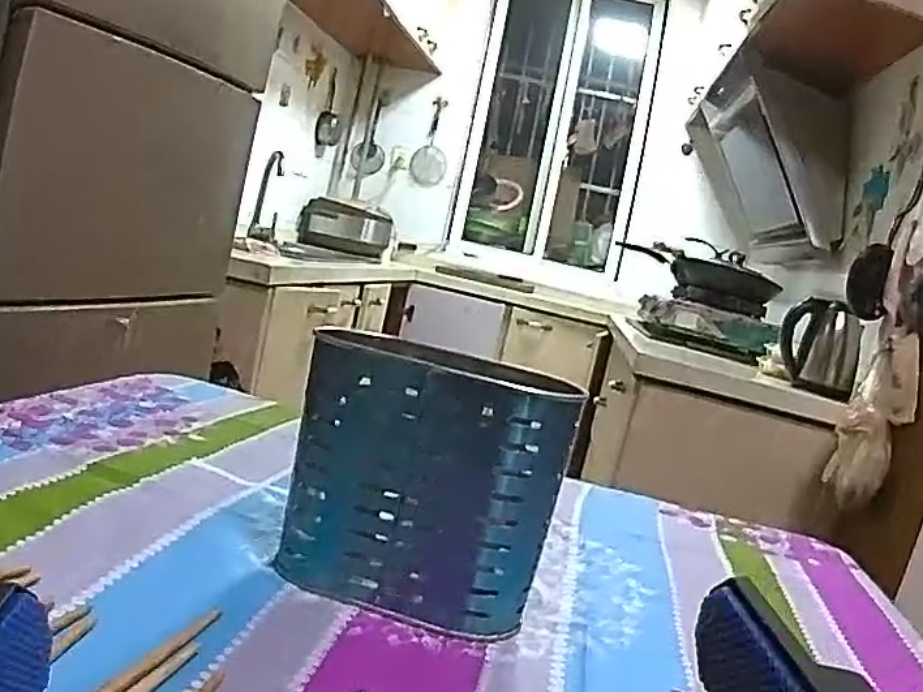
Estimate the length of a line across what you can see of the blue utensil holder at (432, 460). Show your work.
Real size ~ 14.1 cm
Edge pixels: (296, 453), (550, 516)
Apparent size = sqrt((550 - 296)**2 + (516 - 453)**2) = 262 px
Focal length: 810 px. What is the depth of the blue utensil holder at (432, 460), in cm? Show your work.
Distance from the camera = focal length * real size / apparent size = 810 * 14.1 / 262 = 43.6 cm
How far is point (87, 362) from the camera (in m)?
1.033
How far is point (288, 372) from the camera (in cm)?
196.1
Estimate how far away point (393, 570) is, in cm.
41.9
